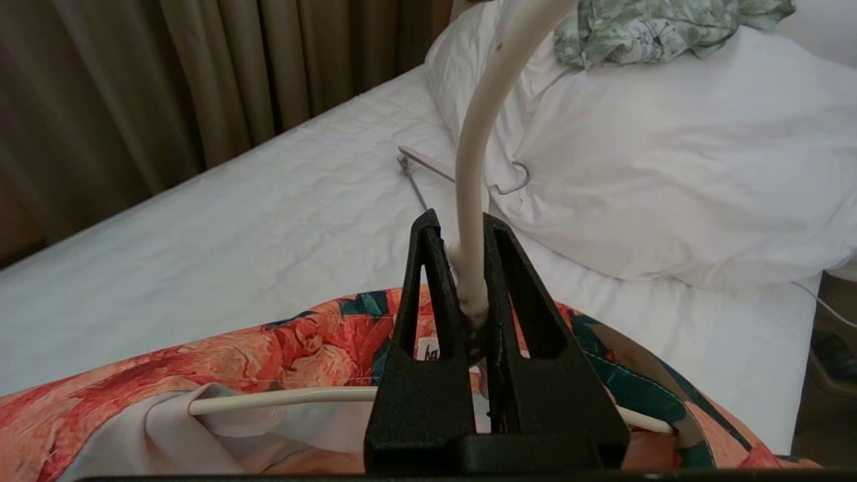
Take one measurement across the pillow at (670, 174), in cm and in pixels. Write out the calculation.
Physical size ≈ 40.0 cm
Opposite edges: (670, 62), (670, 275)
Size in pixels = 275 - 62 = 213 px
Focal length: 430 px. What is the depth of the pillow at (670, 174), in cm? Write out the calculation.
Distance from the camera = focal length × physical size / size in pixels = 430 × 40.0 / 213 = 80.8 cm
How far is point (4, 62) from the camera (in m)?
1.107
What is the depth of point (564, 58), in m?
0.833
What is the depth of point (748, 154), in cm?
76.9
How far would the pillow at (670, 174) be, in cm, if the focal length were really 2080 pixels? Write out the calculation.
Distance from the camera = focal length × physical size / size in pixels = 2080 × 40.0 / 213 = 390.6 cm
